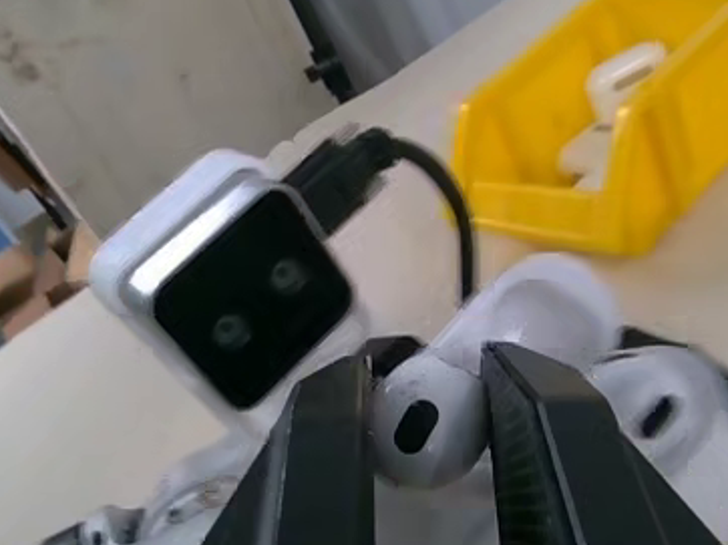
Operator: Pick the nearer of pixel 284,232 and pixel 497,123.
Robot: Pixel 284,232
Operator: Figure out the depth difference between pixel 312,246 and the closer pixel 284,481
(Unit: millimetres)
Robot: 120 millimetres
Operator: How far does pixel 244,487 lie from the point of view of this shot? (Unit: millimetres)
Robot: 72 millimetres
Operator: Check: pixel 266,280 nearer than 400 millimetres to camera?
Robot: Yep
Operator: Camera-to-pixel 644,501 range? (Unit: millimetres)
Robot: 65 millimetres
Operator: Pixel 244,487 from pixel 312,246, distance? (Unit: millimetres)
Robot: 118 millimetres
